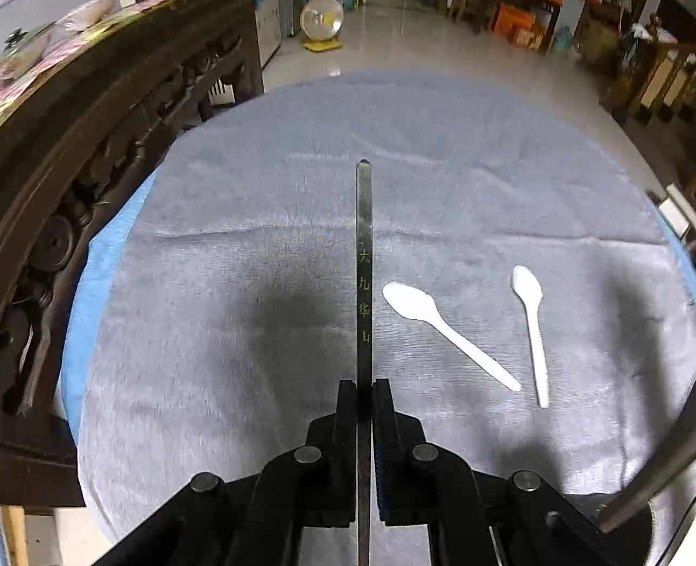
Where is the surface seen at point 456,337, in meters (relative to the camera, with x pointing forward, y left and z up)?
(0.257, -0.088, -0.044)

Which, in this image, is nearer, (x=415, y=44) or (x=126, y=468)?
(x=126, y=468)

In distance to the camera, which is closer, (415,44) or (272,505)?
(272,505)

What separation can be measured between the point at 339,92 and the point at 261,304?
368 millimetres

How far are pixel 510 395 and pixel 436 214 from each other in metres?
0.189

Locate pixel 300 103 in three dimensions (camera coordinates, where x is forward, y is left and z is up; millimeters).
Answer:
(432, 71, 264)

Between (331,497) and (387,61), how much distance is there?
7.974 feet

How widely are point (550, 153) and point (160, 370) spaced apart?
56.4 cm

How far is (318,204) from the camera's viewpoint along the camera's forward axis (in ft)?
1.067

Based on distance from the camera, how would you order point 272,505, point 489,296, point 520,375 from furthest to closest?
point 489,296
point 520,375
point 272,505

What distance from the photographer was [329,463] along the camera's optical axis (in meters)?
0.076

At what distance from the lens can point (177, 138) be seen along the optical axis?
389mm

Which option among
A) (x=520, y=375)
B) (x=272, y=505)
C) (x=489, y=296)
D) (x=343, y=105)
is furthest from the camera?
(x=343, y=105)

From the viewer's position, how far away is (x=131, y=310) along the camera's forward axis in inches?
10.11

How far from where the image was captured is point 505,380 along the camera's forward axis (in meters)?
0.238

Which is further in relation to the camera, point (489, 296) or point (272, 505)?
point (489, 296)

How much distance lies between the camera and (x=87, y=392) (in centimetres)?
21.3

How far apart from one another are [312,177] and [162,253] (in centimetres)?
17.5

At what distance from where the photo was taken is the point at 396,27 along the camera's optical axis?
8.018ft

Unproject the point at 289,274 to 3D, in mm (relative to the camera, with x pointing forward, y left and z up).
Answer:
(283, 51, 8)

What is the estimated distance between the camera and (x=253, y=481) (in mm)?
69

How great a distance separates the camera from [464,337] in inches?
10.13

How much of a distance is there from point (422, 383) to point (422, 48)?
9.036 feet
